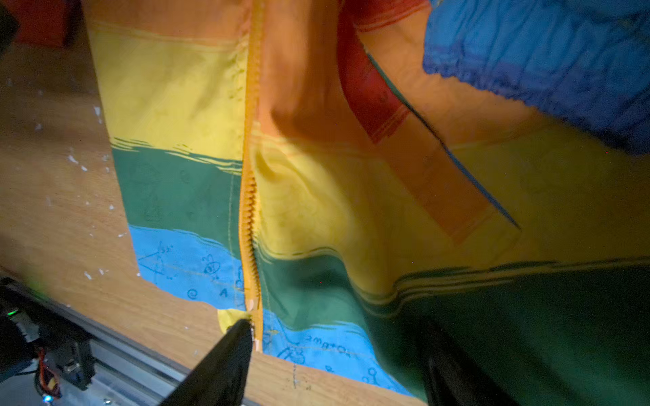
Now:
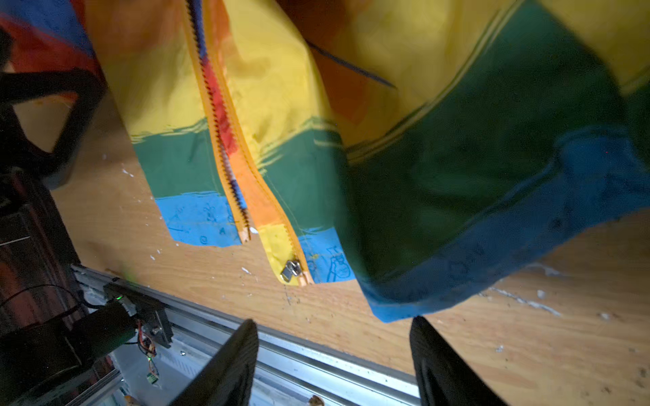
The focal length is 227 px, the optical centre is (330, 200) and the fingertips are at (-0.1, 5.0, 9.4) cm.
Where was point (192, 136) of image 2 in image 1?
[213, 169]
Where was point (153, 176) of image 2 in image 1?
[135, 193]
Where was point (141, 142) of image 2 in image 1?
[129, 150]
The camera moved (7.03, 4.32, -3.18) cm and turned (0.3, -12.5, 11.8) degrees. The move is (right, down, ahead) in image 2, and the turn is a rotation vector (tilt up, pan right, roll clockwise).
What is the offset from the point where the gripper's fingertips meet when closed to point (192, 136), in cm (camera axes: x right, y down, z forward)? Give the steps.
Same point in image 1: (213, 169)
Lens distortion: small
With the camera's turn undone = (213, 169) rotated by (-0.3, 12.5, -11.8) degrees = (267, 190)
Disparity in x = 267 - 192 = 75 px
Pixels from centre = 267 - 330 = -63 px
Depth = (focal length · move right - pixels from centre · move ahead) / disparity = (227 · 7.03 - (-63) · (-3.18)) / 75 = (1595.81 - 200.34) / 75 = 1395.47 / 75 = 18.6 cm
Right of the camera ≈ -11.4 cm
Down from the camera ≈ -5.0 cm
Offset = (right, down, depth) - fingertips = (-11.4, -5.0, 18.6) - (-0.1, 5.0, 9.4) = (-11.3, -10.0, 9.2) cm
Between the fingers? no
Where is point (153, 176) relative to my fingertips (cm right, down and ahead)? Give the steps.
Same point in image 1: (135, 193)
Lens distortion: small
With the camera's turn undone = (135, 193) rotated by (-0.3, 12.5, -11.8) degrees = (210, 225)
Disparity in x = 210 - 153 = 57 px
Pixels from centre = 210 - 330 = -120 px
Depth = (focal length · move right - pixels from centre · move ahead) / disparity = (227 · 7.03 - (-120) · (-3.18)) / 57 = (1595.81 - 381.6) / 57 = 1214.21 / 57 = 21.3 cm
Right of the camera = (x - centre x) · depth / focal length = (153 - 330) · 21.3 / 227 = -16.6 cm
Down from the camera = (y - centre y) · depth / focal length = (176 - 200) · 21.3 / 227 = -2.3 cm
Offset = (right, down, depth) - fingertips = (-16.6, -2.3, 21.3) - (-0.1, 5.0, 9.4) = (-16.5, -7.3, 11.9) cm
Between the fingers? no
